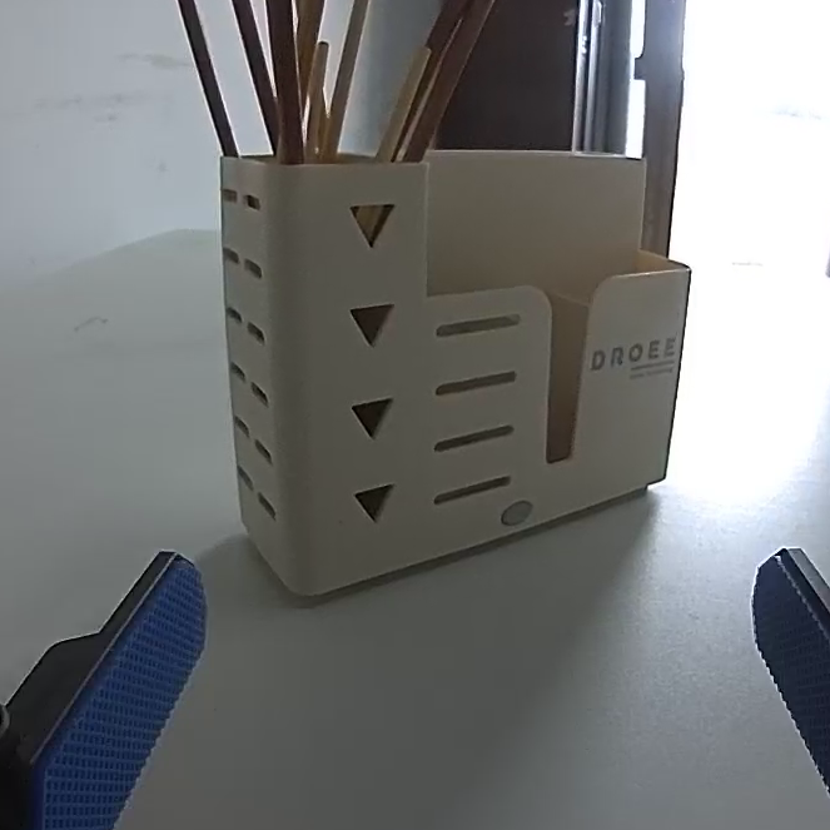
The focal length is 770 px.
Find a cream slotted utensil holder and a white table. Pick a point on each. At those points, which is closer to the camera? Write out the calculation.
Cream slotted utensil holder: at (443, 372), depth ≈ 28.1 cm
White table: at (620, 799), depth ≈ 20.4 cm
Depths: 20.4 < 28.1
Answer: white table
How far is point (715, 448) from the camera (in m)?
0.452
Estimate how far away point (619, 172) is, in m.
0.377
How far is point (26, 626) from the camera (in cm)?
25.3
